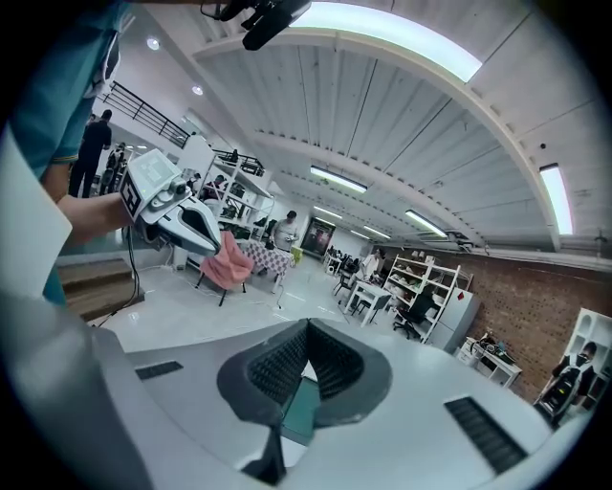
Question: Work out whether the point at [339, 164] or the point at [197, 135] is the more distant one.
Answer: The point at [197, 135].

Question: Work out whether the point at [229, 212] or the point at [422, 310] is the more distant one.
Answer: The point at [422, 310].

Question: Work out whether the point at [324, 132] or the point at [416, 293] is the more distant one.
Answer: The point at [416, 293].

